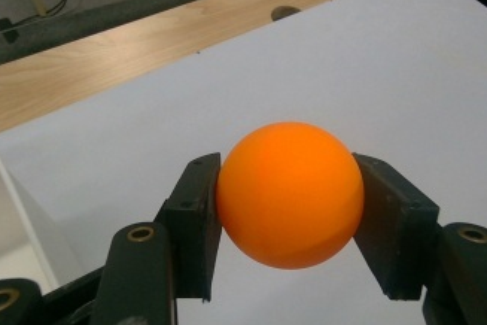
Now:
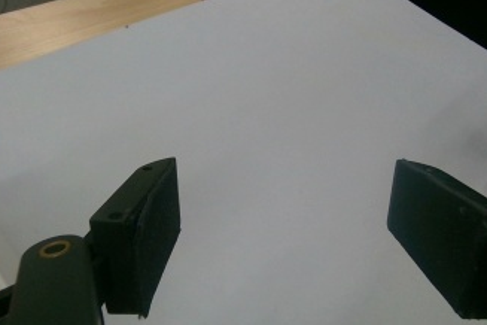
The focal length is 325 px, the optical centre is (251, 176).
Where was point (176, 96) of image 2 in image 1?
[244, 131]
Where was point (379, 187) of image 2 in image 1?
hidden
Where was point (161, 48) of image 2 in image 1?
[231, 77]
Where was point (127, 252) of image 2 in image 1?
on the gripper
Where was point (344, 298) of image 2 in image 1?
out of view
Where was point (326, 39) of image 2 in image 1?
[404, 67]
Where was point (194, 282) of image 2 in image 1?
out of view
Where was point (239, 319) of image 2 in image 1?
out of view
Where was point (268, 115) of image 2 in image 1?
hidden
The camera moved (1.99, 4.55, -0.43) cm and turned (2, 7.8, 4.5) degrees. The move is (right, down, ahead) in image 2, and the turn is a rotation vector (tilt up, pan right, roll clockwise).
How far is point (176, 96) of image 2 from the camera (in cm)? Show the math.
Match in image 1: (244, 131)
Lens distortion: small
With the camera's turn undone = (244, 131) rotated by (-2, -7.8, -4.5) degrees = (196, 144)
Disparity in y = 144 - 96 = 48 px
Pixels from centre = 144 - 176 = -32 px
Depth = (focal length * move down - pixels from centre * move ahead) / disparity = (325 * 4.55 - (-32) * (-0.43)) / 48 = (1478.75 - 13.76) / 48 = 1464.99 / 48 = 30.5 cm
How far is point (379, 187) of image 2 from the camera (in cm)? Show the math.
Match in image 1: hidden, so can't triangulate
Depth: about 29.0 cm
